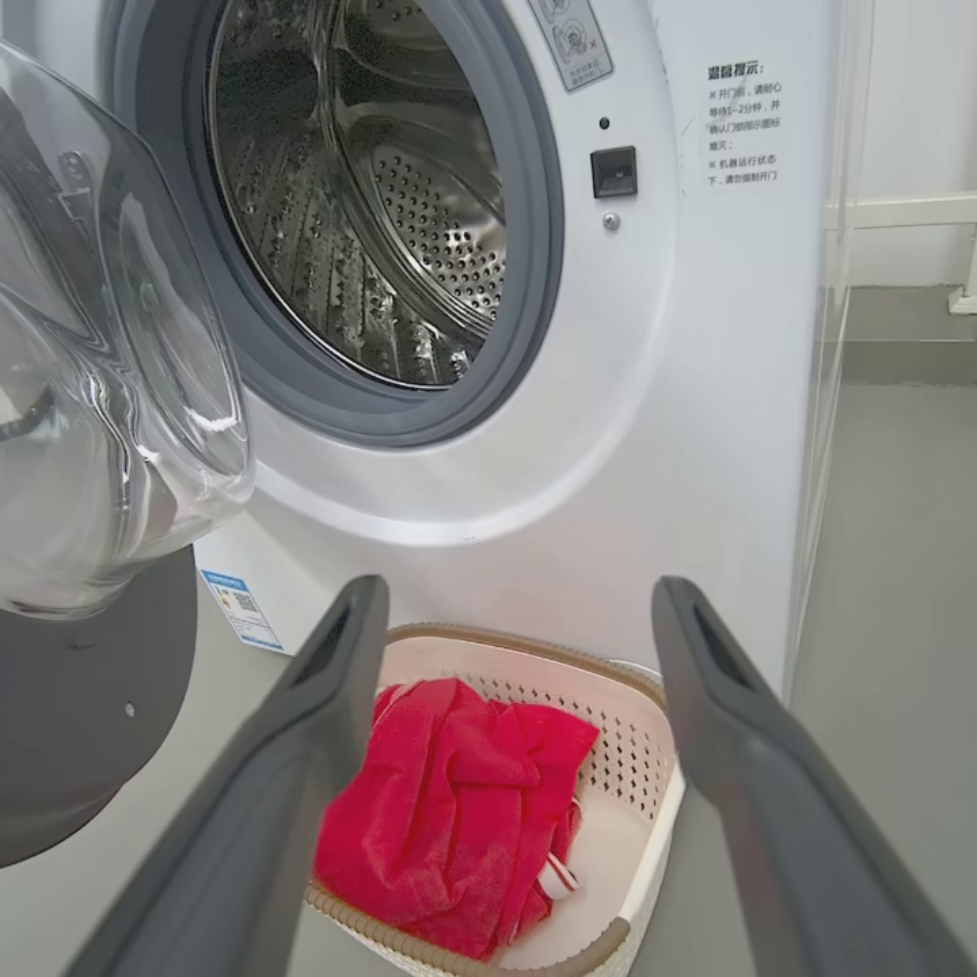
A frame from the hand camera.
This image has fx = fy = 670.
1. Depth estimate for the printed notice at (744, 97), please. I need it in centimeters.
Its depth is about 27.7 centimeters.
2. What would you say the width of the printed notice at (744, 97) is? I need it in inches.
1.2 inches wide.
